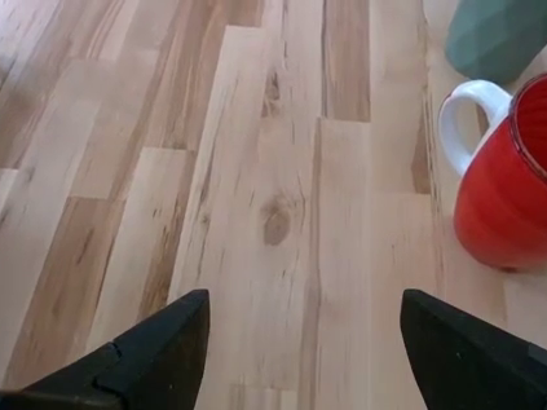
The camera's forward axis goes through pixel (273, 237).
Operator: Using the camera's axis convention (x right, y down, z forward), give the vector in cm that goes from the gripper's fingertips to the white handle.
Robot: 10.9, -10.1, 12.7
